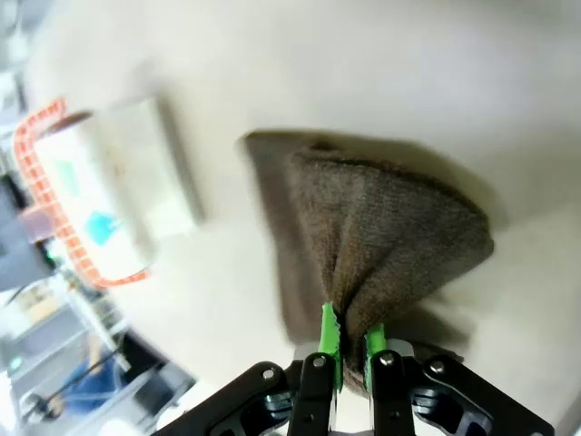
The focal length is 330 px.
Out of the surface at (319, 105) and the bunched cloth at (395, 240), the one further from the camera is the surface at (319, 105).
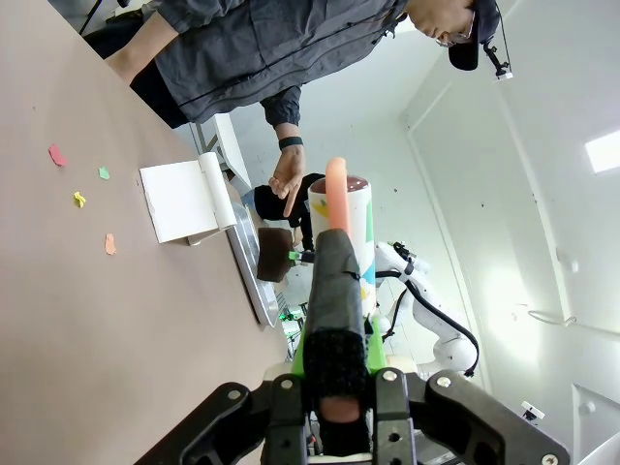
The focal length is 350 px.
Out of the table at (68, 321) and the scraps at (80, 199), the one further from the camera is the scraps.
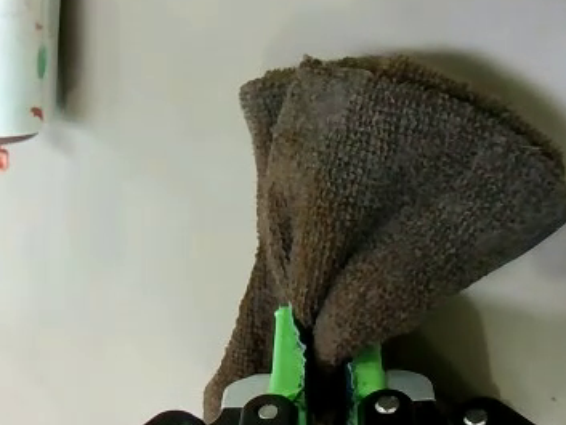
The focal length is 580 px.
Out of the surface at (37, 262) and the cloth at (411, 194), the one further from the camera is the surface at (37, 262).
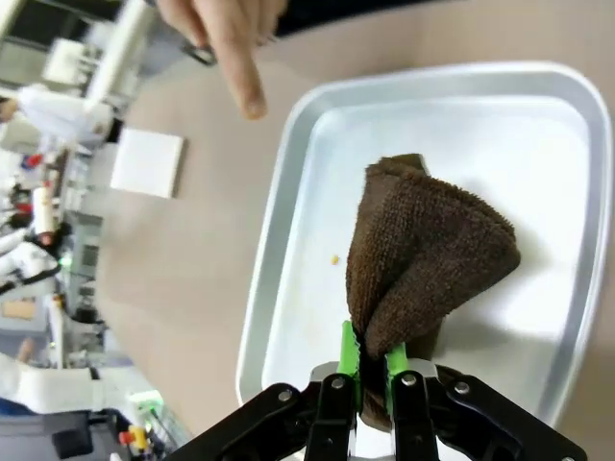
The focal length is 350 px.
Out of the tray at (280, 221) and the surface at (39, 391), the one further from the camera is the surface at (39, 391).
